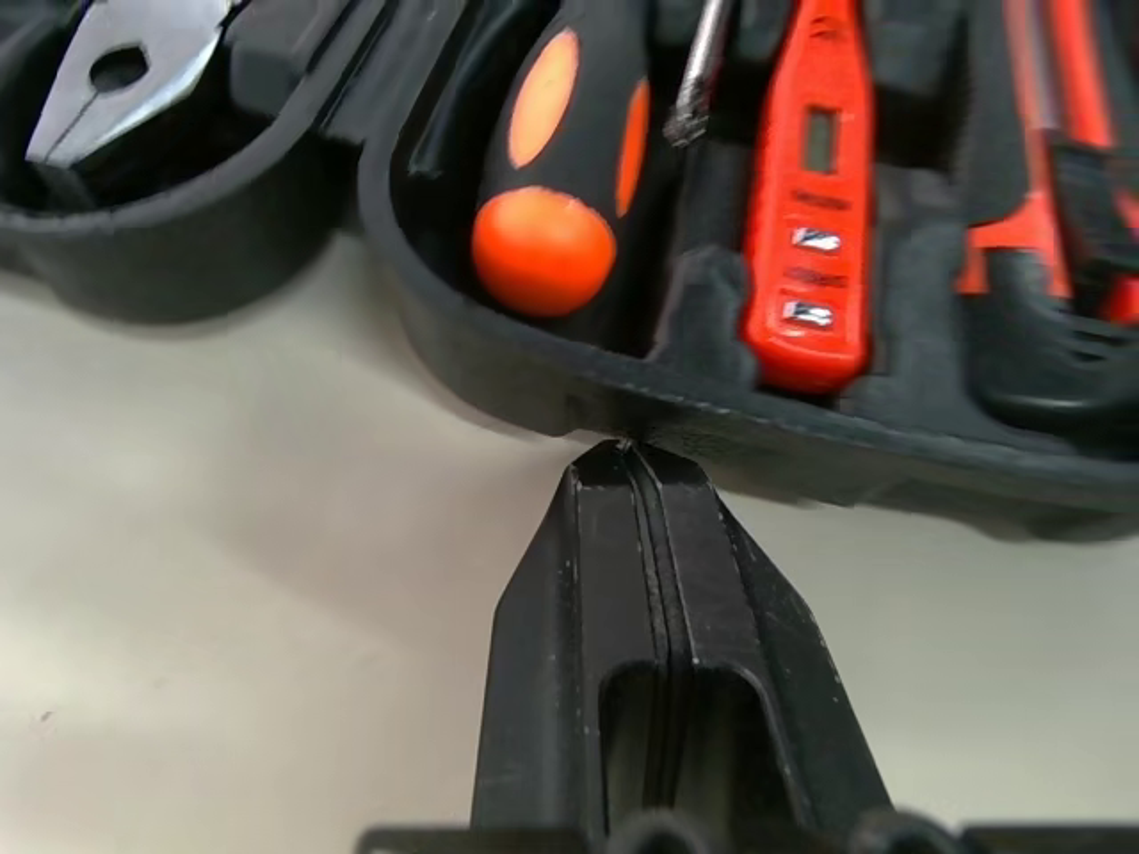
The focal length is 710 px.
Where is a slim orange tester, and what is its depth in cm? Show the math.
Pixel: (810, 198)
Endpoints: (752, 194), (870, 198)
Apparent span = sqrt((870 - 752)^2 + (198 - 194)^2) = 118 px
True span: about 1.8 cm
Distance from the camera = focal length * true span / apparent span = 710 * 1.8 / 118 = 10.8 cm
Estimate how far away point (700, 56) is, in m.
0.11
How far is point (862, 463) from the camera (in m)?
0.09
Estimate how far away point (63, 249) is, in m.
0.09
